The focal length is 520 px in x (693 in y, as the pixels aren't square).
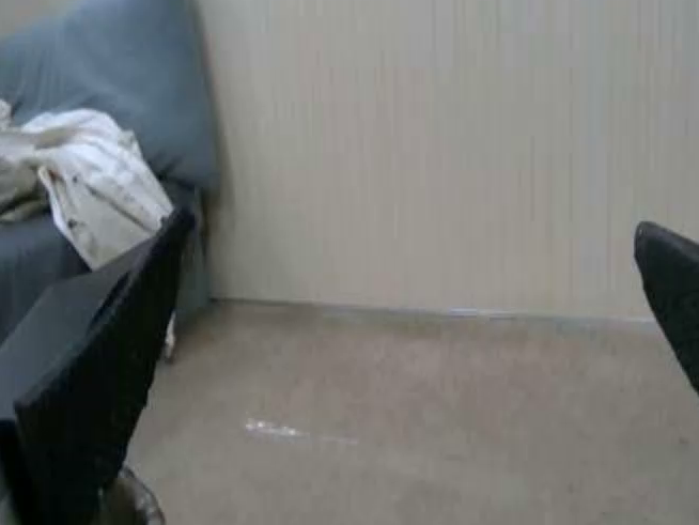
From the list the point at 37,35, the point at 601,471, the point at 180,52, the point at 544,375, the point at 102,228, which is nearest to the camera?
the point at 601,471

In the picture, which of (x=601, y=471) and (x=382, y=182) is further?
(x=382, y=182)

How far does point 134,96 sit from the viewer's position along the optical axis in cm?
120.8

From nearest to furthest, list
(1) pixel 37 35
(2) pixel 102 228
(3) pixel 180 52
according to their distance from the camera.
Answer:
(2) pixel 102 228 → (3) pixel 180 52 → (1) pixel 37 35

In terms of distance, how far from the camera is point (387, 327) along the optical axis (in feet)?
3.914

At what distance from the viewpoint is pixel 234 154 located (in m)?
1.313

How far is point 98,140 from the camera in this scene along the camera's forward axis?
1154 mm

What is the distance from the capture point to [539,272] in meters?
1.102

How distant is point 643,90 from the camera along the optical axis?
3.139 ft

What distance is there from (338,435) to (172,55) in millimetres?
763

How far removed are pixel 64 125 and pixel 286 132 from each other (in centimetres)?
48.6

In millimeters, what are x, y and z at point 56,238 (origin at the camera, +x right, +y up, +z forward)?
(-541, 33, 988)

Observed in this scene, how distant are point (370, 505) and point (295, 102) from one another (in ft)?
2.422

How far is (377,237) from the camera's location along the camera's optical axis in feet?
4.010

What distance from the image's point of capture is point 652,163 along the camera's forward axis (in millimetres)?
978

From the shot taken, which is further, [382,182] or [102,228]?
[382,182]

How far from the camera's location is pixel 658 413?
81.8 centimetres

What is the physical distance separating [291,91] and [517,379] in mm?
695

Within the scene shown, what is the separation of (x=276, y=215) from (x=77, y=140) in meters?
0.451

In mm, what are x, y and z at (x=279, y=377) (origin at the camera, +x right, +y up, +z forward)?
(-140, -174, 1065)

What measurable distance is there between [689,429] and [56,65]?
143.9 cm

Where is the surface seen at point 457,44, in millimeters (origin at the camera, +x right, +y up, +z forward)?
(225, 339, 1063)
